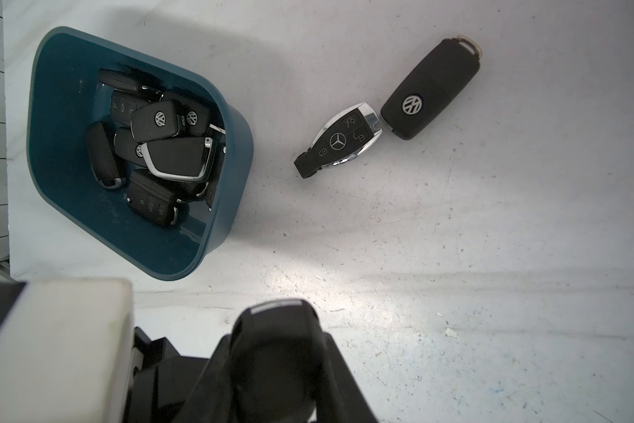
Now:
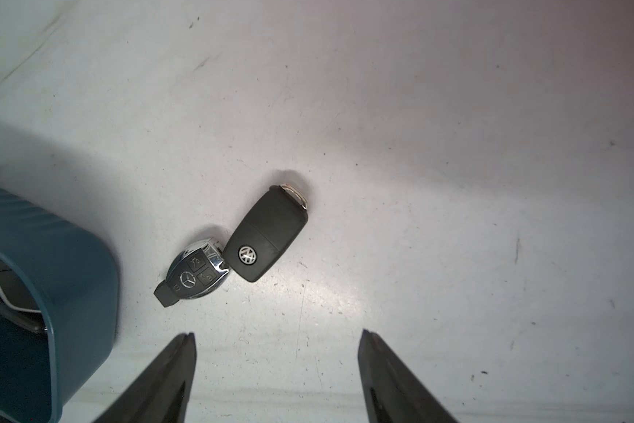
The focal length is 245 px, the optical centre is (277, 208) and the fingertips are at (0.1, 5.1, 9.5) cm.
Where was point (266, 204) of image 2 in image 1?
[439, 53]
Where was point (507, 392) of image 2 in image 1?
out of view
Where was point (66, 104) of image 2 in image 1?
out of view
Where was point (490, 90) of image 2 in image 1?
out of view
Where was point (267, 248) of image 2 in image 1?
[436, 94]
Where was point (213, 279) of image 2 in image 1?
[365, 139]
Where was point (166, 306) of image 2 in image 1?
[303, 178]
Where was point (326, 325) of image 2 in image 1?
[474, 192]
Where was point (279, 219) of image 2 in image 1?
[451, 67]
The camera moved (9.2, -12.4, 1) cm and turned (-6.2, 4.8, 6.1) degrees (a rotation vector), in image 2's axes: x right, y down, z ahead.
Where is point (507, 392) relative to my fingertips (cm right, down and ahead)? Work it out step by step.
Match in image 1: out of view, so can't triangulate
Estimated depth ≈ 15.3 cm
Right of the camera ≈ 14.4 cm
Down from the camera ≈ 10.8 cm
Offset = (right, down, depth) - fingertips = (14.4, 10.8, 15.3) - (0.1, 5.1, 9.5) = (14.3, 5.7, 5.8) cm
Would the fingertips close on that exact spot? no
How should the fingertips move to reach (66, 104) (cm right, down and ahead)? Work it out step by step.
Match in image 1: out of view, so can't triangulate
Estimated depth ≈ 19.3 cm
Right of the camera ≈ -16.6 cm
Down from the camera ≈ -7.6 cm
Offset = (right, down, depth) - fingertips = (-16.6, -7.6, 19.3) - (0.1, 5.1, 9.5) = (-16.7, -12.7, 9.8) cm
Would the fingertips close on that exact spot? no
